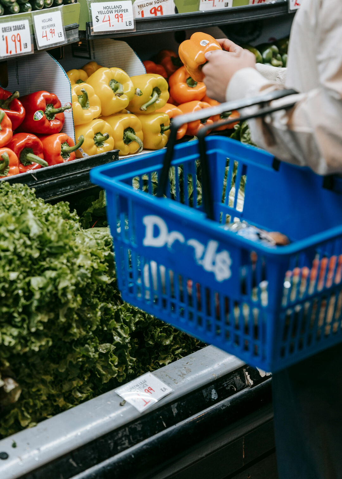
Where along the depth axis is the white price tag at x=143, y=391, counting from the camera? Answer: The depth is 1.27 meters.
What is the maximum extent of the white price tag at x=143, y=391? Answer: It comes to about 0.09 meters.
If I drew a straight line from the white price tag at x=143, y=391 to the red bell pepper at x=42, y=113, how long would it be? Answer: approx 0.58 meters
How far away does the yellow bell pepper at x=112, y=89 sit from the point where this was shot? Answer: Maybe 1.65 meters.
In the real world, how wide is the red bell pepper at x=42, y=113? Answer: That'd be about 0.08 meters.
Check whether the yellow bell pepper at x=112, y=89 measures more than 0.1 meters from side to side. Answer: no
